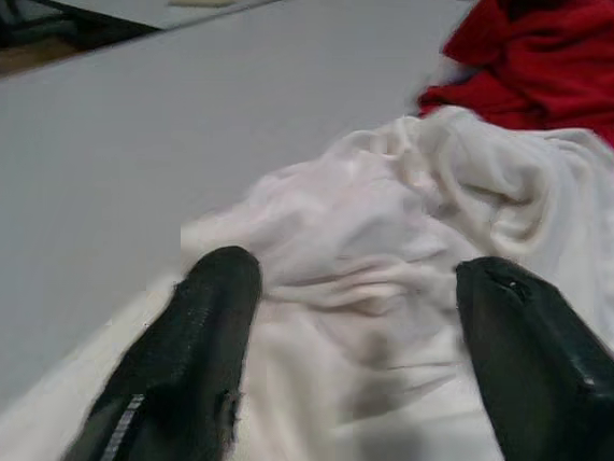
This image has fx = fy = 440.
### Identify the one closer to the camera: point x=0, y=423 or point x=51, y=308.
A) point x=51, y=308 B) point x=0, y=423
B) point x=0, y=423

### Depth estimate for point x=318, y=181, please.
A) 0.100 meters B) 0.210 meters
B) 0.210 meters

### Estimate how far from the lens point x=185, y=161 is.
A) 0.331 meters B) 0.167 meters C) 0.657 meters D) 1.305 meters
A) 0.331 meters

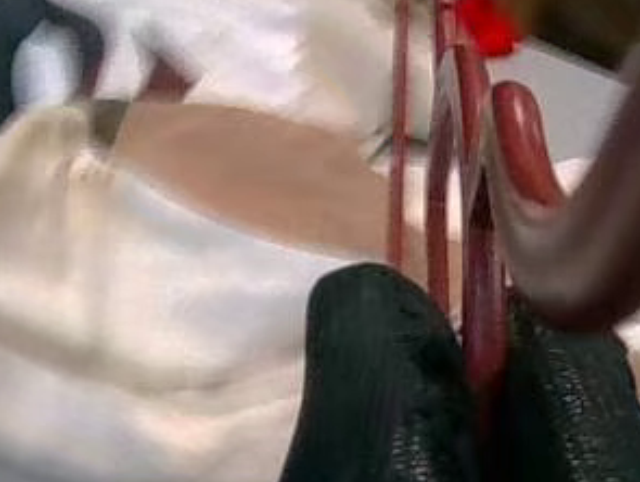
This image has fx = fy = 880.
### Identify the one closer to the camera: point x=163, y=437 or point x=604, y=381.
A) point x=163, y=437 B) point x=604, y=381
B) point x=604, y=381

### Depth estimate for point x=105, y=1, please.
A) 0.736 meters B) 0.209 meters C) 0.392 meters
C) 0.392 meters

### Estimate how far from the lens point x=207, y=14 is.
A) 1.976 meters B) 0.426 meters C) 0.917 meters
B) 0.426 meters

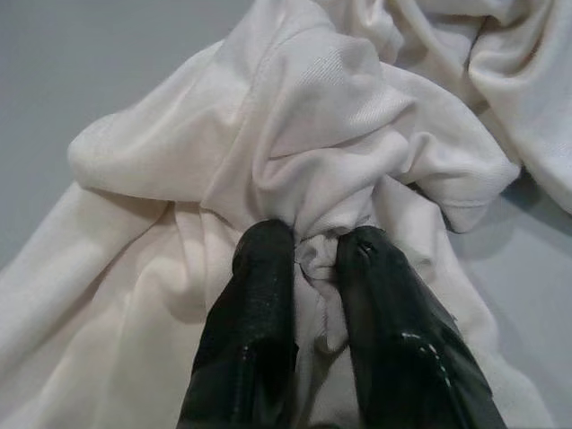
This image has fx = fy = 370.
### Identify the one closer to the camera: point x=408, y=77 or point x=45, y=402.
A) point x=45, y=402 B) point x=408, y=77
A) point x=45, y=402

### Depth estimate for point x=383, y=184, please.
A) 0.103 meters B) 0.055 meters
A) 0.103 meters

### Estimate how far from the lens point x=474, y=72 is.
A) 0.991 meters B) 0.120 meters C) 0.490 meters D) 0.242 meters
B) 0.120 meters

